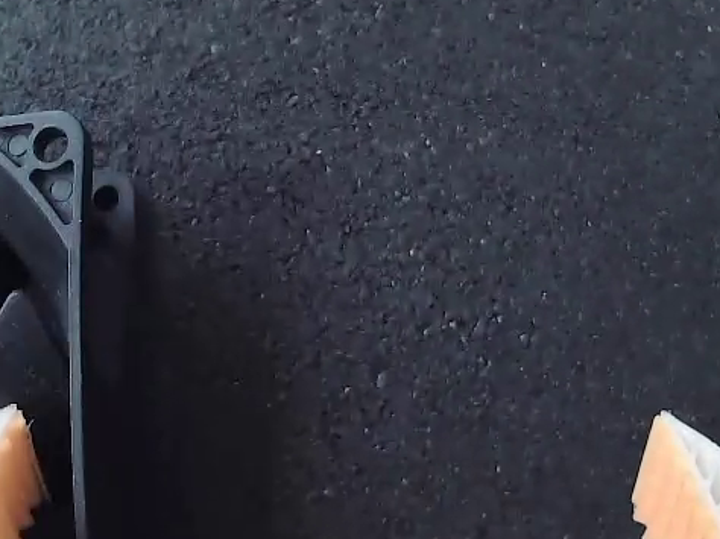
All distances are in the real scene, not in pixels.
The vector from point [333, 25] to point [491, 398] has a length of 71 millimetres.
Point [535, 286] lies at roughly 136 millimetres from the camera.
Measured from the camera, point [210, 368] is 131 millimetres away.
In camera coordinates, point [439, 9] has a depth of 147 millimetres.
In this image, the depth of point [38, 67] is roughly 142 millimetres.
The camera sees point [333, 25] at a depth of 145 millimetres.
The camera is separated from point [491, 398] by 133 millimetres.
The distance between the lens and point [262, 243] is 136 millimetres.
